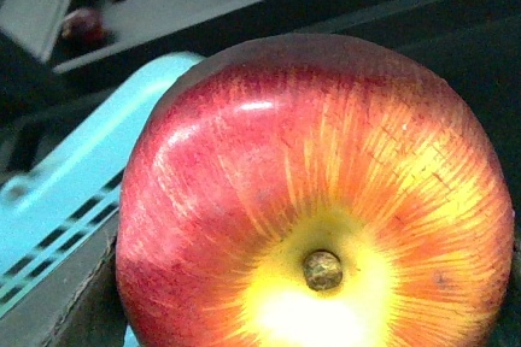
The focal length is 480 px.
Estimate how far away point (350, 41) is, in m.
0.079
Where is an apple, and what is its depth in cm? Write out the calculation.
Pixel: (317, 210)
Opposite edges: (119, 218), (514, 218)
Size in the image = 514 − 119 = 395 px
Actual size ≈ 6.2 cm
Distance from the camera = focal length × actual size ÷ size in the image = 480 × 6.2 ÷ 395 = 7.5 cm
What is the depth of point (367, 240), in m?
0.070
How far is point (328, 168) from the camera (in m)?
0.067
